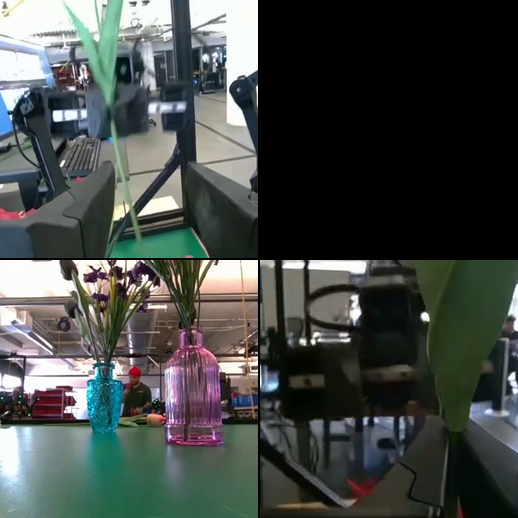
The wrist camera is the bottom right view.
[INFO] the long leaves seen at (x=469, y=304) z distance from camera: 8 cm
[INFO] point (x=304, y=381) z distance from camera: 29 cm
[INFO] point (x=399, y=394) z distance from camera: 29 cm
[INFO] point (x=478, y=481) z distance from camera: 8 cm
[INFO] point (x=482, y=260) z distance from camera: 8 cm
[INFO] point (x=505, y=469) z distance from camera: 7 cm
